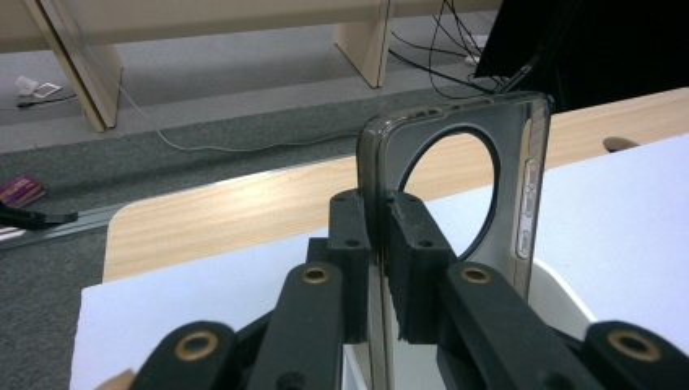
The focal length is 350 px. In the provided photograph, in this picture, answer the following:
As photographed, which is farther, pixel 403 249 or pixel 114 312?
pixel 114 312

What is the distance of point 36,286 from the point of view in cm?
95.2

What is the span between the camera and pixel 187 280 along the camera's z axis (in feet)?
0.814

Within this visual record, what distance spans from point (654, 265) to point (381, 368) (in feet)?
0.923

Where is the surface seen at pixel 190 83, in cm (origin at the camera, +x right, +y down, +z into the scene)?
(-75.0, -54.6, 171.6)

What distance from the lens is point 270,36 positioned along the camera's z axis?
83.58 inches

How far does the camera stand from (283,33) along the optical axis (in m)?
2.150

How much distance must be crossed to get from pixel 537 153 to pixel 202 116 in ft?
5.238

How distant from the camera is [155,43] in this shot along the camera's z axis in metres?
2.018

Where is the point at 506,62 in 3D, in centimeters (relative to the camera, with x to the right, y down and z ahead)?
(64.7, -53.2, 140.3)

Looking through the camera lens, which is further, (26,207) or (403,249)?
(26,207)

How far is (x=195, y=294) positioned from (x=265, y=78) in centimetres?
169.0

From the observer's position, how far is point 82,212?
3.749 feet

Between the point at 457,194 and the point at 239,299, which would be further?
the point at 457,194

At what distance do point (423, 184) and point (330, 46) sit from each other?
1.897 meters

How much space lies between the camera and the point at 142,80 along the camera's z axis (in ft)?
5.659

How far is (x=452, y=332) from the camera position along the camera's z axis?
71 millimetres

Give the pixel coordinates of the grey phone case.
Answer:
[488, 202]
